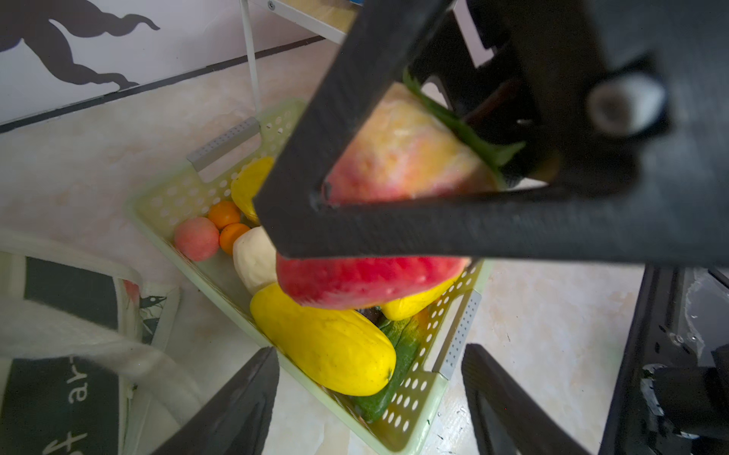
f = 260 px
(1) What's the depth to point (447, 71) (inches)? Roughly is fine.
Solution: 4 in
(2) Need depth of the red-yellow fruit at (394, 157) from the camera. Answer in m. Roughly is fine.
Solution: 0.06 m
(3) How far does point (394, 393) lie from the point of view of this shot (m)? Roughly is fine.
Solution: 0.21 m
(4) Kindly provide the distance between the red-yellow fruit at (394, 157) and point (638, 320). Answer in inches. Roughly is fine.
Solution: 20 in
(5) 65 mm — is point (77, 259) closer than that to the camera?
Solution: No
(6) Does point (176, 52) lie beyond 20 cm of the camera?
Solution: Yes
